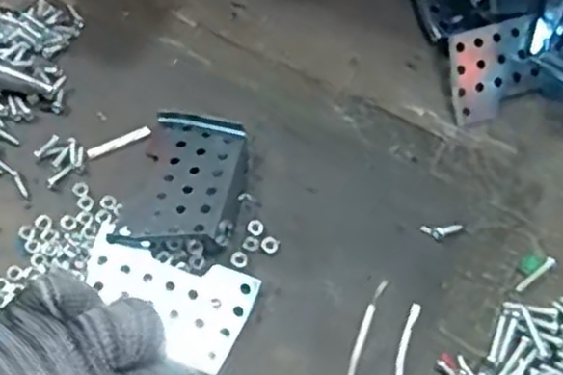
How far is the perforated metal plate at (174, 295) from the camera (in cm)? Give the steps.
Edges: (87, 261), (243, 327)
Physical size ≈ 7.1 cm
Size in pixels = sqrt((243 - 87)^2 + (327 - 261)^2) = 169 px
Focal length ≈ 730 px
Depth = focal length * physical size / size in pixels = 730 * 7.1 / 169 = 30.7 cm
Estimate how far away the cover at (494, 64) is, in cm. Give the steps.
Edges: (450, 86), (538, 67)
Physical size ≈ 4.4 cm
Size in pixels = sqrt((538 - 450)^2 + (86 - 67)^2) = 90 px
Depth = focal length * physical size / size in pixels = 730 * 4.4 / 90 = 35.7 cm
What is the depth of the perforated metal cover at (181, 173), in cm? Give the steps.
Edges: (206, 115), (156, 241)
Physical size ≈ 6.0 cm
Size in pixels = sqrt((206 - 156)^2 + (241 - 115)^2) = 136 px
Depth = focal length * physical size / size in pixels = 730 * 6.0 / 136 = 32.2 cm
